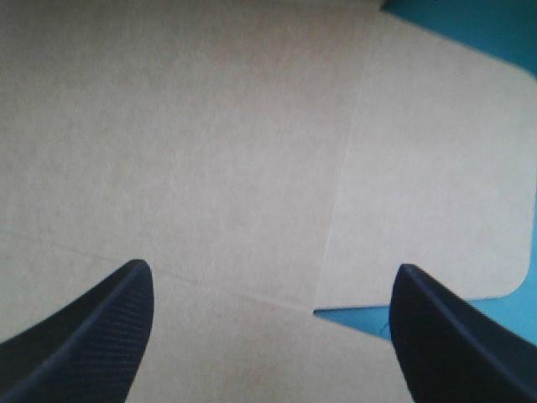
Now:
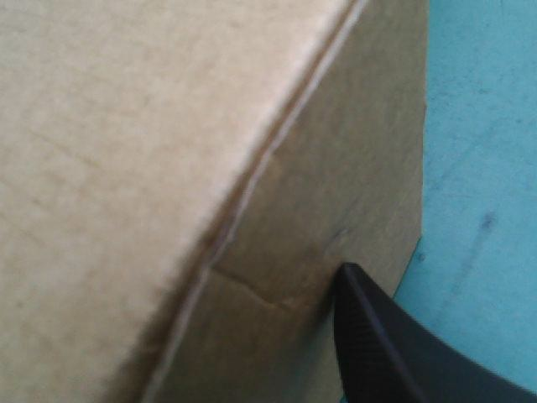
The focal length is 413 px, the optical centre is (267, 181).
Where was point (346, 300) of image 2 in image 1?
on the gripper
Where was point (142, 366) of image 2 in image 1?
on the gripper
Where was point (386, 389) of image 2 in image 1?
on the gripper
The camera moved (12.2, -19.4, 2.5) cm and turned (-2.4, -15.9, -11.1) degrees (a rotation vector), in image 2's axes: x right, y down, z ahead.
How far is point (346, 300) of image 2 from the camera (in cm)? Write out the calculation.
Same point in image 1: it moves with the camera, so can't triangulate
Depth by eye ≈ 10.4 cm
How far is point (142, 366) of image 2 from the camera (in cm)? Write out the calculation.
Same point in image 1: it moves with the camera, so can't triangulate
Depth by eye ≈ 5.5 cm
